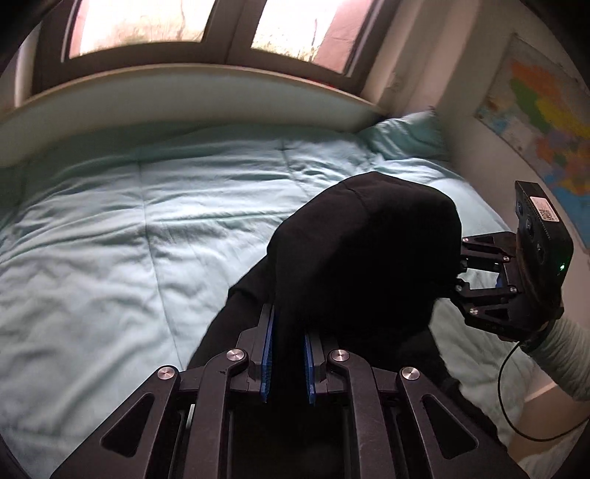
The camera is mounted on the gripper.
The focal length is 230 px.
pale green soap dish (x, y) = not in the image
pale green bed quilt position in the image = [147, 239]
